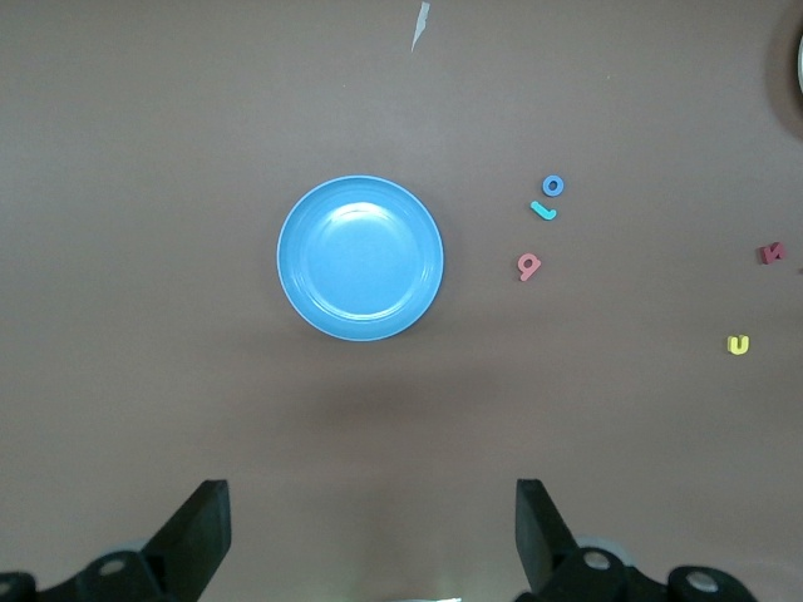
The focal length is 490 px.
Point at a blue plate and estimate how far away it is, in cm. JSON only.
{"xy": [359, 257], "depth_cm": 59.8}
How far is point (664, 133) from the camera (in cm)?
58.2
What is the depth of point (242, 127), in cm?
57.1
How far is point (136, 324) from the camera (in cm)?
61.2
